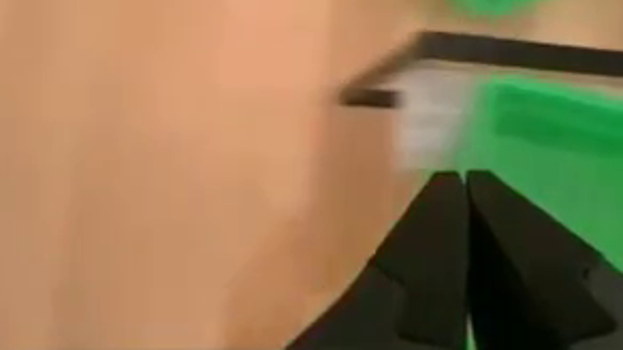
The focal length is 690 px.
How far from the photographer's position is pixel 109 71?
42.0 cm

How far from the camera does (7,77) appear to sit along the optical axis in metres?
0.413

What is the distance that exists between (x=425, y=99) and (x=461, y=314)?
23.3cm

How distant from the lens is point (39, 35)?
415 millimetres

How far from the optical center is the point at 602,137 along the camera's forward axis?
10.59 inches

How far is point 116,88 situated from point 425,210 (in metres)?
0.360

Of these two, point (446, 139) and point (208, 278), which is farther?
point (208, 278)

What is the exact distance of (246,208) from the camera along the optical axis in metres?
0.430

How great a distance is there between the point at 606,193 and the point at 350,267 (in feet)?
0.628

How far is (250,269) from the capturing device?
0.431 m

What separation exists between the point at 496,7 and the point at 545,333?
1.206 feet

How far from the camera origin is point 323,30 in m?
0.435

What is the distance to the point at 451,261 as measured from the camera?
0.074 metres

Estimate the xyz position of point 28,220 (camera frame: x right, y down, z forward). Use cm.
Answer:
(-15.9, 2.4, 41.5)

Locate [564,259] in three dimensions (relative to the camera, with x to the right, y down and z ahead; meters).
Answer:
(0.028, 0.009, 0.073)

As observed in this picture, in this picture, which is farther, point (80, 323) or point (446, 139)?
point (80, 323)

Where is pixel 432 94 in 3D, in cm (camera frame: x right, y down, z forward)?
(5.2, -3.5, 29.1)

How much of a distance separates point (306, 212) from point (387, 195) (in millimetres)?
53

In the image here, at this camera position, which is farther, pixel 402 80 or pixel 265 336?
pixel 265 336

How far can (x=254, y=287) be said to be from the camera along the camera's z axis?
431 mm

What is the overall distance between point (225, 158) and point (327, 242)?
8.1 centimetres
